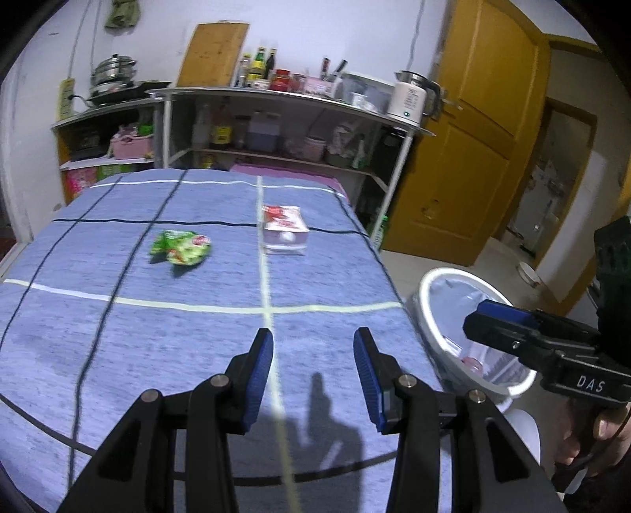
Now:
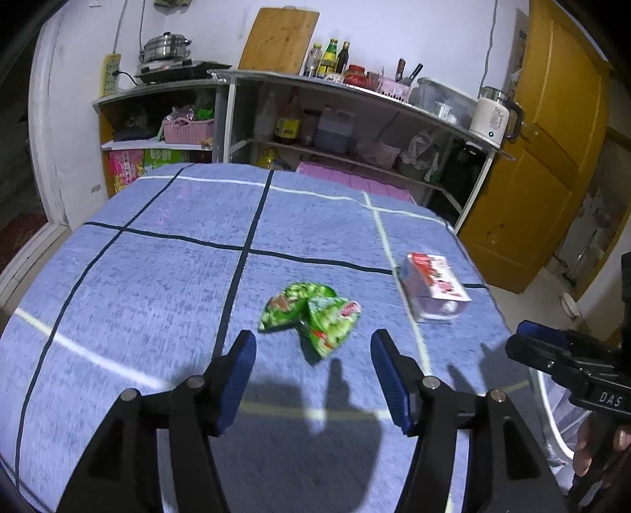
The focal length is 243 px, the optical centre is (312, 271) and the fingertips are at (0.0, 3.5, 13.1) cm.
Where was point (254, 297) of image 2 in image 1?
[151, 246]
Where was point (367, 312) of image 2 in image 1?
[223, 248]
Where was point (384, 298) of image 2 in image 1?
[242, 240]
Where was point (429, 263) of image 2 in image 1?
[280, 211]
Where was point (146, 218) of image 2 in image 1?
[93, 212]
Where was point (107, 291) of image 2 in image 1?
[65, 254]
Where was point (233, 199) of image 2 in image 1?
[153, 193]
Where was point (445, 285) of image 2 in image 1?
[287, 222]
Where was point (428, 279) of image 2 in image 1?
[270, 219]
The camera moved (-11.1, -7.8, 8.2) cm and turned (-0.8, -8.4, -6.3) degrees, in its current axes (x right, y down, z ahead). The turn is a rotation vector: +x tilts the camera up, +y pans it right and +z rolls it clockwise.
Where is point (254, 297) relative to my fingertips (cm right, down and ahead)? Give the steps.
In image 1: (151, 246)
Lens distortion: too large to triangulate
Depth by eye ≈ 20.2 cm
Right of the camera = (x - centre x) × depth / focal length = (254 - 312) × 20.2 / 243 = -4.8 cm
Down from the camera = (y - centre y) × depth / focal length = (297 - 271) × 20.2 / 243 = 2.2 cm
Offset = (right, down, depth) - fingertips = (-4.8, 2.2, 20.2) - (0.0, 3.5, 13.1) = (-4.8, -1.3, 7.1) cm
Would closing now pinch that exact spot? no
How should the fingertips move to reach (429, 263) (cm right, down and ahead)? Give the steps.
In image 1: (280, 211)
Lens distortion: too large to triangulate
Depth by eye ≈ 24.0 cm
Right of the camera ≈ 12.6 cm
Down from the camera ≈ -0.8 cm
Offset = (right, down, depth) - fingertips = (12.6, -0.8, 24.0) - (0.0, 3.5, 13.1) = (12.6, -4.3, 10.9) cm
Would closing now pinch that exact spot? no
